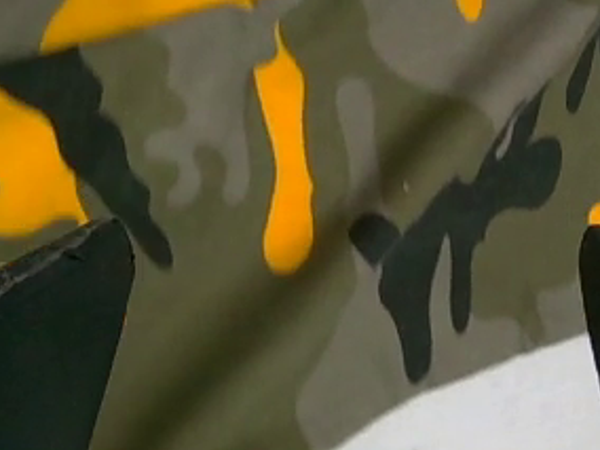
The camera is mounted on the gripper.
Query: Range to the surface at (22, 248), in cm? A rough figure will do. Leave out the unit.
Result: 27
Query: how far away is the surface at (307, 362) from the camera in this shot
I need it in cm. A rough figure will do. Leave out the unit.
Result: 31
Query: Next: the surface at (271, 328) or the surface at (592, 413), which is closer to the camera?
Result: surface at (271, 328)
Query: So how far away from us is the surface at (282, 174) in this picture, in cm? A rough figure will do. Leave out the unit.
Result: 30
Query: Let me know whether the surface at (153, 415) is farther from the camera than 56cm.
Result: no
Query: Tell me the distance between the camera and the surface at (53, 182). I need it in cm. A rough figure will do. Leave out the unit.
Result: 27
